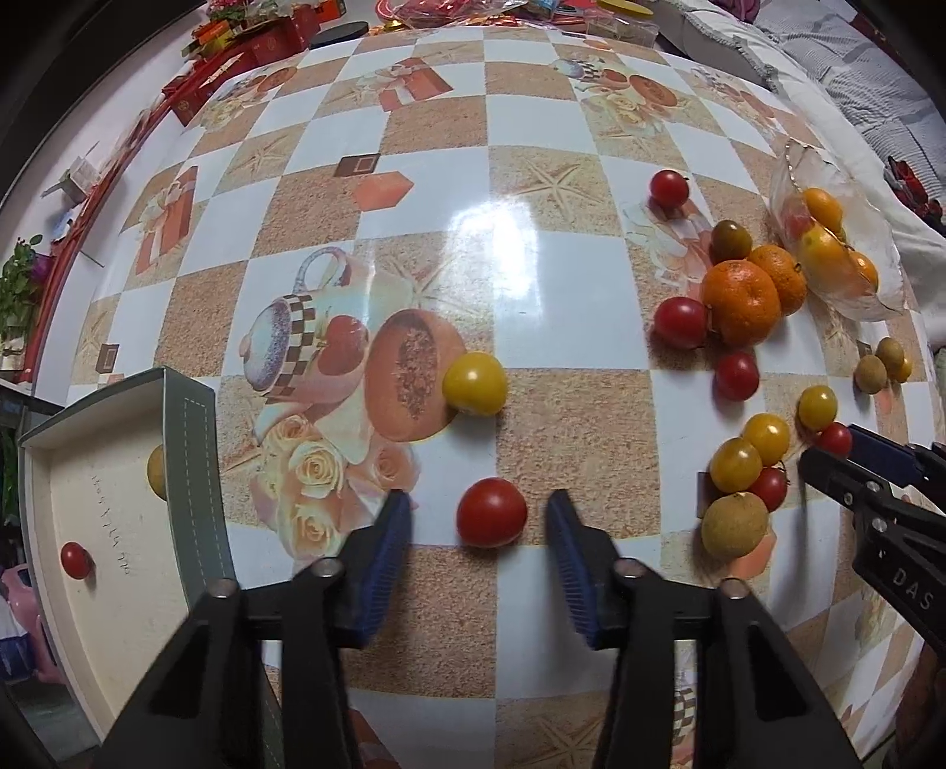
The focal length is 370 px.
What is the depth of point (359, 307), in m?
0.146
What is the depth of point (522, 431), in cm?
13.2
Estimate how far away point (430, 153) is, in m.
0.167
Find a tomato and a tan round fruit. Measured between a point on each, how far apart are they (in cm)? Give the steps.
Tomato: pixel (491, 511), depth ≈ 10.9 cm
Tan round fruit: pixel (734, 524), depth ≈ 10.1 cm
Offset across the image ≈ 8.7 cm
Depth offset = 10.9 - 10.1 = 0.8 cm
Total distance = √(offset across the image² + depth offset²) = √(8.7² + 0.8²) = 8.7 cm
